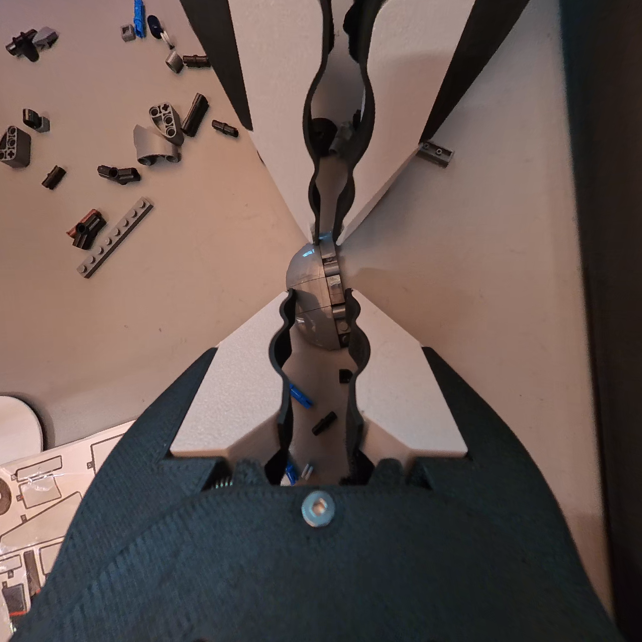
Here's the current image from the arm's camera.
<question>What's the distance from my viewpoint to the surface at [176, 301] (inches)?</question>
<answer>6.7 in.</answer>
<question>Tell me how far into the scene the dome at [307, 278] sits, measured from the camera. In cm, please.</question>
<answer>15.2 cm.</answer>
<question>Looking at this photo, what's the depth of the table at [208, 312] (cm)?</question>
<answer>16.7 cm.</answer>
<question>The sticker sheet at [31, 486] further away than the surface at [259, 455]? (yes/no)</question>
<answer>Yes.</answer>
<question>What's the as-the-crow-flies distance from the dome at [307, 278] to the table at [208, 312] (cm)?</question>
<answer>6.7 cm.</answer>
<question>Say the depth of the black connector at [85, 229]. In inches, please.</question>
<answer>6.7 in.</answer>
